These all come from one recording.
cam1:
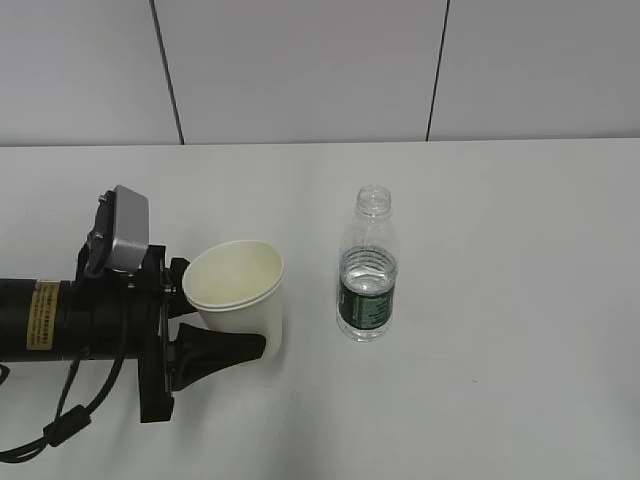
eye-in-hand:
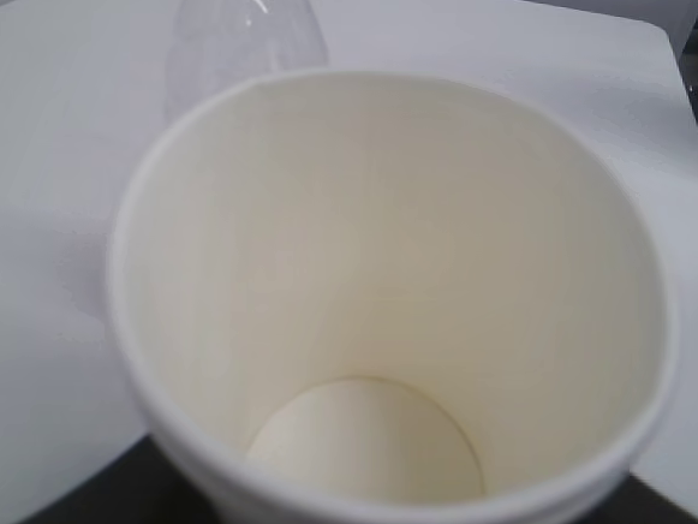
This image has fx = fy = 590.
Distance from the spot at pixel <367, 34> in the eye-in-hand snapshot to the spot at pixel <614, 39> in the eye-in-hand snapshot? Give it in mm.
241
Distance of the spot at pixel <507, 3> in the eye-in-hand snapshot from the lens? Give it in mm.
615
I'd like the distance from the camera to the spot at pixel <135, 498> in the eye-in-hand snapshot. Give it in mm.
70
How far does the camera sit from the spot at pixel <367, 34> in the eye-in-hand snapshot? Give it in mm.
521
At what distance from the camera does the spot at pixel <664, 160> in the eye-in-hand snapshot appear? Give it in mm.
392
